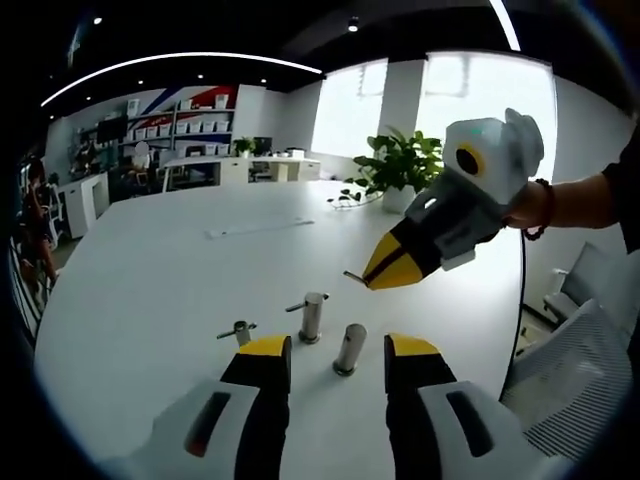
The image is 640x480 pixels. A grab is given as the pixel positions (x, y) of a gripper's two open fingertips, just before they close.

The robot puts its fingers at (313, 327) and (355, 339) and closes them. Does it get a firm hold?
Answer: No

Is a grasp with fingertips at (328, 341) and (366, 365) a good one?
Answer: Yes

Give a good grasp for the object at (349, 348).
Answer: [[329, 355], [370, 347]]

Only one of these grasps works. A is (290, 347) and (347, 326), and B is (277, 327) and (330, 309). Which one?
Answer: B

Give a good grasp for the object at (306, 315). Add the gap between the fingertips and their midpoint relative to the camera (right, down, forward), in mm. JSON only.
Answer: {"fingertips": [[299, 300], [322, 339]], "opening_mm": 64, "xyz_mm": [-25, 83, 223]}

